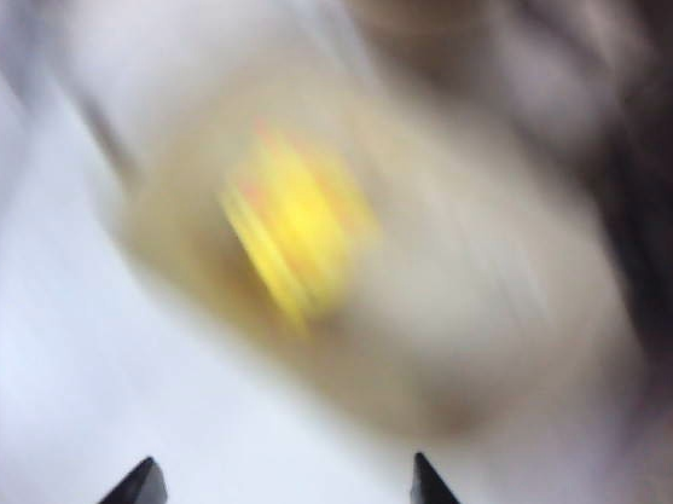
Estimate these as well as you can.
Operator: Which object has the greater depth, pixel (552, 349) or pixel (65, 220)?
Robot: Pixel (65, 220).
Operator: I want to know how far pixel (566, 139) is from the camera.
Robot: 8.8 in.
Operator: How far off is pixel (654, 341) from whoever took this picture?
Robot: 8.3 in.
